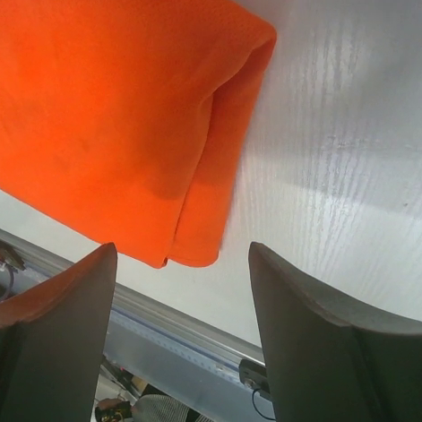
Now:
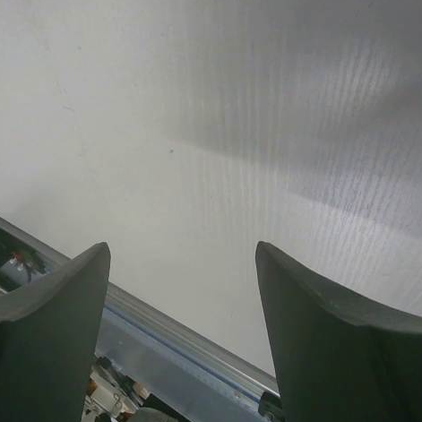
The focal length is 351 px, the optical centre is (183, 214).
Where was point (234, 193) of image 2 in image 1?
hidden
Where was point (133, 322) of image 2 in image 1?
[116, 308]
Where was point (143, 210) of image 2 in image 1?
hidden
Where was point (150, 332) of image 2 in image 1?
[132, 316]
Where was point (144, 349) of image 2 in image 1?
[132, 336]
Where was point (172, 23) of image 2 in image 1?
out of view
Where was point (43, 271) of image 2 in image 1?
[23, 267]
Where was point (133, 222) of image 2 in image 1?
hidden
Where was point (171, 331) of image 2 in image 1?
[151, 312]
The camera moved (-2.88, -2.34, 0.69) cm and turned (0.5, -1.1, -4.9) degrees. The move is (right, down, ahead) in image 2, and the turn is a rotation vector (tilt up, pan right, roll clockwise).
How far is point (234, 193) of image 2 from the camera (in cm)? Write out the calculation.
Same point in image 1: hidden, so can't triangulate
Depth ≈ 19.8 cm
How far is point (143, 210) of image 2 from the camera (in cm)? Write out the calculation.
Same point in image 1: hidden, so can't triangulate
Depth ≈ 27.2 cm
